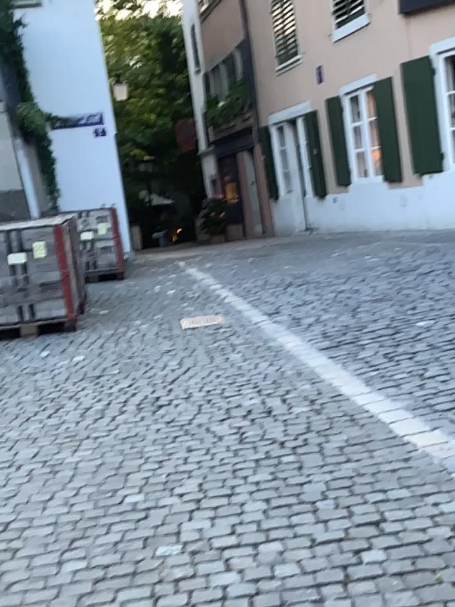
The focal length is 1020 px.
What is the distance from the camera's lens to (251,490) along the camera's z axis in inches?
158

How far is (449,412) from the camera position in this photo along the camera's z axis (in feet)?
15.4

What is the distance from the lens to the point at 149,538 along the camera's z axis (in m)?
3.61

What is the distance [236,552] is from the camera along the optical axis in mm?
3368

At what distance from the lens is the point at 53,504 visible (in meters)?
4.11
